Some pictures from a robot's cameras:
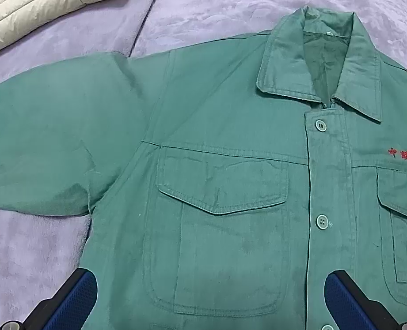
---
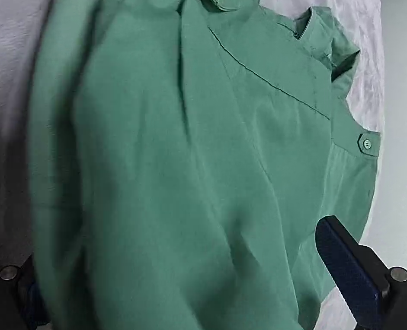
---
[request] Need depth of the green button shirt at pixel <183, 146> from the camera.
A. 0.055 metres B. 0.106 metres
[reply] B
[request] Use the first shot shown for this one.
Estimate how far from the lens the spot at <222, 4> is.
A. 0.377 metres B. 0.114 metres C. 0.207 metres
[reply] A
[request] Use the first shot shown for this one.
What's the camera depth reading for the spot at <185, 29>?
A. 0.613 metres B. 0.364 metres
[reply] B
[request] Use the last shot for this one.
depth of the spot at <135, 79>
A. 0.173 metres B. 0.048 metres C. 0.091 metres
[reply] C
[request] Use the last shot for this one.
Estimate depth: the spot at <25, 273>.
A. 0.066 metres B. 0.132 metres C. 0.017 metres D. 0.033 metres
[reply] A
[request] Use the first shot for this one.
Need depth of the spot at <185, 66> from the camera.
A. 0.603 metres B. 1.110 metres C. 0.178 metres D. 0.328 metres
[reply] D
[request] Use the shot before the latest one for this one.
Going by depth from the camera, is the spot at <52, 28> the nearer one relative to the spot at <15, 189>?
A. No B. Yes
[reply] A
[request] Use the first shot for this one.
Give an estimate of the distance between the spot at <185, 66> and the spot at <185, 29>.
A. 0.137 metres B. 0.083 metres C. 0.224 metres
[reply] B
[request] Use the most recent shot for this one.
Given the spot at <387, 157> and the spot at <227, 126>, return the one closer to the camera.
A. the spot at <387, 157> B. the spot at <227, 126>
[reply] B
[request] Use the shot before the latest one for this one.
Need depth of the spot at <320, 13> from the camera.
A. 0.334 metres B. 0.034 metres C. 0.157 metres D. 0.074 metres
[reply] A
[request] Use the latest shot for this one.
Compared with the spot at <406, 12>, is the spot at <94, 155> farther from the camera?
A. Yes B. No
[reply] B
